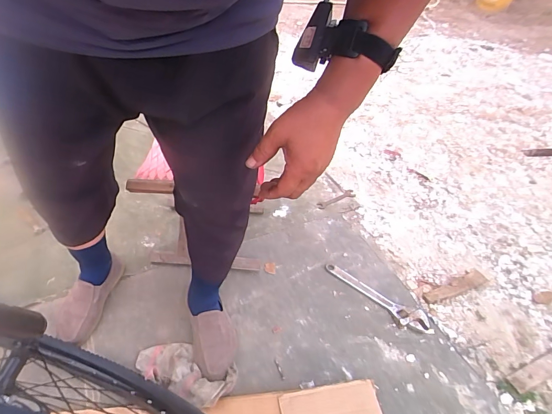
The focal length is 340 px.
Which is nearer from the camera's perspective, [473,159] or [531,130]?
[473,159]

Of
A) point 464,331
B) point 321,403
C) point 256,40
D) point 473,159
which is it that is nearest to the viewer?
point 256,40

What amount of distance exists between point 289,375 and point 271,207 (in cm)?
51.5

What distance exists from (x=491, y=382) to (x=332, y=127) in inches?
29.56

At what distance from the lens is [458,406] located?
767 millimetres

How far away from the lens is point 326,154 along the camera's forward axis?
424mm

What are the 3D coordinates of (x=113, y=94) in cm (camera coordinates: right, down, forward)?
(-21.6, -14.9, 43.7)

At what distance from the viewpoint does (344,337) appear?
0.858 meters

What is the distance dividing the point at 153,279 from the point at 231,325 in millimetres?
255

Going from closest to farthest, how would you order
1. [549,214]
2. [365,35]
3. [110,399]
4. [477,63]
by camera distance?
[365,35] → [110,399] → [549,214] → [477,63]

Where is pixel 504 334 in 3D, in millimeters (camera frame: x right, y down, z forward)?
(560, 315, 904)

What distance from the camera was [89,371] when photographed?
0.666 m

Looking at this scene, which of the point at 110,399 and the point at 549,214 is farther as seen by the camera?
the point at 549,214

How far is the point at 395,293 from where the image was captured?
3.083ft

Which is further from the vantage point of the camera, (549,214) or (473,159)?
(473,159)

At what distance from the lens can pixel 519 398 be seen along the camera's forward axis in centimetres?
79.1

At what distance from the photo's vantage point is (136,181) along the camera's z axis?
751 millimetres

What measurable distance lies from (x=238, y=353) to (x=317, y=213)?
526 mm

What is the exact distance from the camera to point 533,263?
1.169 metres

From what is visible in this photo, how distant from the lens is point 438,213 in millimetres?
1212

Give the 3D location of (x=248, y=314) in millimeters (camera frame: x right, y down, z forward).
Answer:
(-73, 271, 866)

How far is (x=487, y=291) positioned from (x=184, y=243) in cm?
86.3

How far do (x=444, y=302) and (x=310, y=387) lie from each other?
43.9cm
